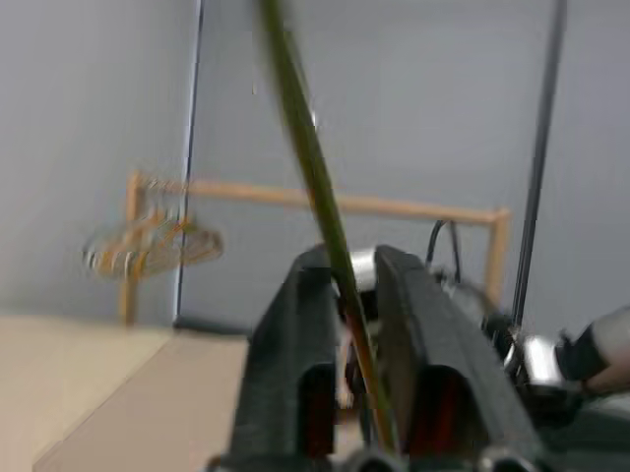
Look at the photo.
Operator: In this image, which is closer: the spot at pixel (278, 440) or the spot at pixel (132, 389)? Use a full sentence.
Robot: Between the spot at pixel (278, 440) and the spot at pixel (132, 389), the one closer to the camera is the spot at pixel (278, 440).
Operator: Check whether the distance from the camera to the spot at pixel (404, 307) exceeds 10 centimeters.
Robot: no
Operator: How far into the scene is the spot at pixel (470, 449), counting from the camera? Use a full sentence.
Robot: The scene depth at the spot at pixel (470, 449) is 6.1 centimeters.
